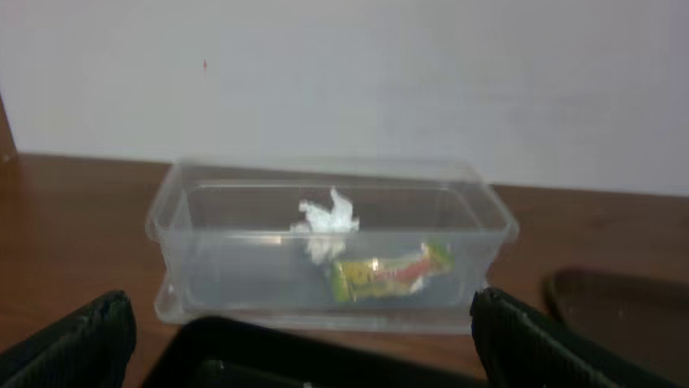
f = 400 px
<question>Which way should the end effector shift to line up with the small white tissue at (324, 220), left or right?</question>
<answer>right</answer>
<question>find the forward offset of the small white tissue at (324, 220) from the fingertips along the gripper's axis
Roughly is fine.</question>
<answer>30 centimeters</answer>
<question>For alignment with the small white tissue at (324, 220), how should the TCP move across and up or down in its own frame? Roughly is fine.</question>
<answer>right by 3 centimeters and down by 17 centimeters</answer>
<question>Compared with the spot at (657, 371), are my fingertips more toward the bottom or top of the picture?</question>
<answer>top</answer>
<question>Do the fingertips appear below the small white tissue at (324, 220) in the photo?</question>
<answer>yes</answer>
